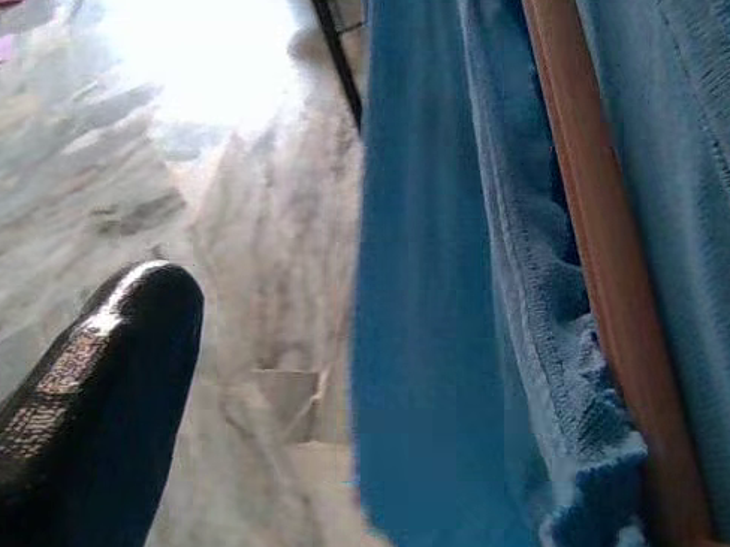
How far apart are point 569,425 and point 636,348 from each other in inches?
0.48

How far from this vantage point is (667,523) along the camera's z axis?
0.07m

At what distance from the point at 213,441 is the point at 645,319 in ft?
2.77

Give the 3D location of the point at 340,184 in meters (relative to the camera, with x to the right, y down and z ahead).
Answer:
(-0.041, -0.153, 1.045)

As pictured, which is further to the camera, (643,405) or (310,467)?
(310,467)

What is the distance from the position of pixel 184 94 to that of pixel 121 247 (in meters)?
0.40

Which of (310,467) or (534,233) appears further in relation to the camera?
(310,467)

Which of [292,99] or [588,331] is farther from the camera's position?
[292,99]

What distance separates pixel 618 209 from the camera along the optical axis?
0.256 feet

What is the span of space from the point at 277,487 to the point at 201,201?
0.56 meters

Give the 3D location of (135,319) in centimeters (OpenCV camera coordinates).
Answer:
(-3.0, 0.6, 7.8)

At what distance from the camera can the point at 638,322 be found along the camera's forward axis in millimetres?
72

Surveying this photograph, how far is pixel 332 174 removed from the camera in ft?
3.49

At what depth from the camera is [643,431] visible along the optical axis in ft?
0.24

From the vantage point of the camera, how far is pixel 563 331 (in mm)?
85

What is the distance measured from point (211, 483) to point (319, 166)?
21.93 inches

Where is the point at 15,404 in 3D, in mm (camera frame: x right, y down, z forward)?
(-38, 14, 67)

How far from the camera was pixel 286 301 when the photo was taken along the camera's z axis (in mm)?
945

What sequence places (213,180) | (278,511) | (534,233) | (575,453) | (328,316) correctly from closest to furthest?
(575,453), (534,233), (278,511), (328,316), (213,180)

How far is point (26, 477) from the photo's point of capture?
0.06m

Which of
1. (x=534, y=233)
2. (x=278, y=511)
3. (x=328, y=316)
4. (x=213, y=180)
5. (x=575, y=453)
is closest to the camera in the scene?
(x=575, y=453)

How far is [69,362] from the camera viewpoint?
0.07m

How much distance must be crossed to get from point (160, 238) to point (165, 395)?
1.07 metres
